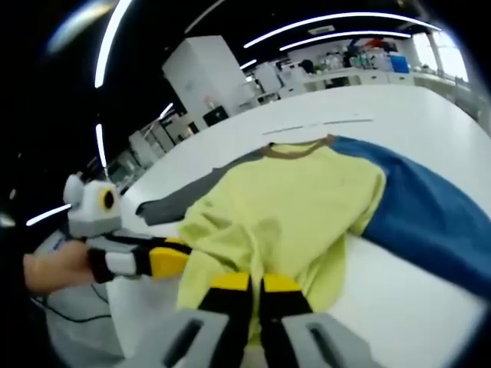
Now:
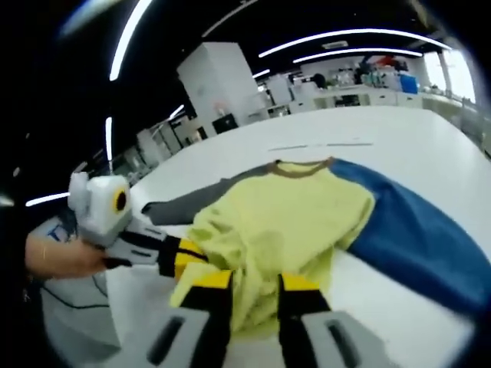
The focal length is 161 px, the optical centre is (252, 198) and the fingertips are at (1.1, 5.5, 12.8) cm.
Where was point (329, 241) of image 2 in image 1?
[340, 227]
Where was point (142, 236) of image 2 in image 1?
[129, 238]
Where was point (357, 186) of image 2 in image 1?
[363, 161]
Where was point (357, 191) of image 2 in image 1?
[364, 166]
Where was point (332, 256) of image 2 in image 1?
[345, 242]
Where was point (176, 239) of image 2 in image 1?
[160, 239]
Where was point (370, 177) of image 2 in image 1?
[376, 152]
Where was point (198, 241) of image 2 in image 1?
[191, 239]
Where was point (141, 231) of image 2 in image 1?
[129, 234]
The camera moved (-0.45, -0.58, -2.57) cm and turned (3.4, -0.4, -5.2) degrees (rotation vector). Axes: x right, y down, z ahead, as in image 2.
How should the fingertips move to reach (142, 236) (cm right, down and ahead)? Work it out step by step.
Match in image 1: (129, 238)
Lens distortion: too large to triangulate
Depth by eye ≈ 16.4 cm
Right of the camera ≈ -13.9 cm
Down from the camera ≈ 4.8 cm
Offset = (right, down, depth) − fingertips = (-13.9, 4.8, 16.4) − (1.1, 5.5, 12.8) = (-15.0, -0.7, 3.6) cm
If I closed now, would that point be between the fingertips? no
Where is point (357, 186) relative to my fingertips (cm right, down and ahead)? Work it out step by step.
Match in image 1: (363, 161)
Lens distortion: too large to triangulate
Depth by eye ≈ 17.9 cm
Right of the camera ≈ 13.7 cm
Down from the camera ≈ -1.5 cm
Offset = (right, down, depth) − fingertips = (13.7, -1.5, 17.9) − (1.1, 5.5, 12.8) = (12.6, -7.0, 5.1) cm
If I closed now, would that point be between the fingertips? no
